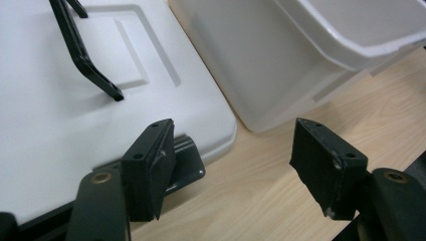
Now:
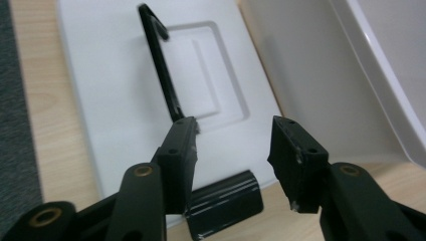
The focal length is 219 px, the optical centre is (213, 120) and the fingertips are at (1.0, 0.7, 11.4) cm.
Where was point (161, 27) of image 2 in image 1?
[75, 1]
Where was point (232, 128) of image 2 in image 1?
[162, 94]
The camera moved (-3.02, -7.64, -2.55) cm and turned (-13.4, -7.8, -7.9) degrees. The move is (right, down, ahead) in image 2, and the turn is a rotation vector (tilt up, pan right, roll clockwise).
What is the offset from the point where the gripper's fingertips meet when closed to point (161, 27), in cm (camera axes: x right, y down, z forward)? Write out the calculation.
In image 1: (75, 1)
Lens distortion: small
With the camera's turn undone = (75, 1) rotated by (13.4, 7.8, 7.9) degrees = (116, -83)
Parallax in y = -83 - 27 = -110 px
Pixels from centre = -83 - 120 = -203 px
Depth = (focal length × move down - pixels from centre × move ahead) / parallax = (219 × (-7.64) - (-203) × (-2.55)) / (-110) = (-1673.16 - 517.65) / (-110) = -2190.81 / (-110) = 19.9 cm
Right of the camera = (x - centre x) × depth / focal length = (161 - 213) × 19.9 / 219 = -4.7 cm
Down from the camera = (y - centre y) × depth / focal length = (27 - 120) × 19.9 / 219 = -8.5 cm
Offset = (right, down, depth) - fingertips = (-4.7, -8.5, 19.9) - (1.0, 0.7, 11.4) = (-5.7, -9.2, 8.5) cm
Would closing now pinch that exact spot? no
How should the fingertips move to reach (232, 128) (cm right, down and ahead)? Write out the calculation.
In image 1: (162, 94)
Lens distortion: small
With the camera's turn undone = (162, 94) rotated by (13.4, 7.8, 7.9) degrees = (198, 36)
Parallax in y = 36 - 128 = -92 px
Pixels from centre = 36 - 120 = -84 px
Depth = (focal length × move down - pixels from centre × move ahead) / parallax = (219 × (-7.64) - (-84) × (-2.55)) / (-92) = (-1673.16 - 214.2) / (-92) = -1887.36 / (-92) = 20.5 cm
Right of the camera = (x - centre x) × depth / focal length = (232 - 213) × 20.5 / 219 = 1.8 cm
Down from the camera = (y - centre y) × depth / focal length = (128 - 120) × 20.5 / 219 = 0.7 cm
Offset = (right, down, depth) - fingertips = (1.8, 0.7, 20.5) - (1.0, 0.7, 11.4) = (0.8, 0.0, 9.1) cm
Would closing now pinch that exact spot? no
